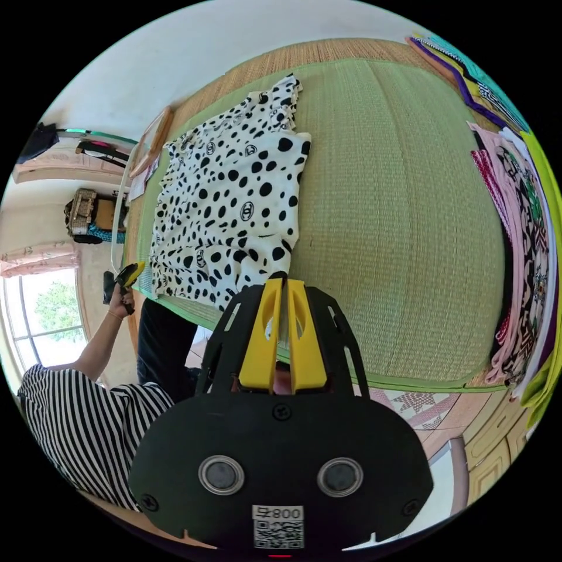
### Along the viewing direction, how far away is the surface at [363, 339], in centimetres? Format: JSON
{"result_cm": 18.9}

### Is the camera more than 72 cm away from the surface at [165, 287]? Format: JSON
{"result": false}

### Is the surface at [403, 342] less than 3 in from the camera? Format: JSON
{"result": false}

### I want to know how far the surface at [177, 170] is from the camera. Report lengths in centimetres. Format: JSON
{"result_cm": 36.7}

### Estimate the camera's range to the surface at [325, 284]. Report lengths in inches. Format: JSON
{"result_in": 8.3}

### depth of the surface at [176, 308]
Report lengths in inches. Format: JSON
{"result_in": 14.7}

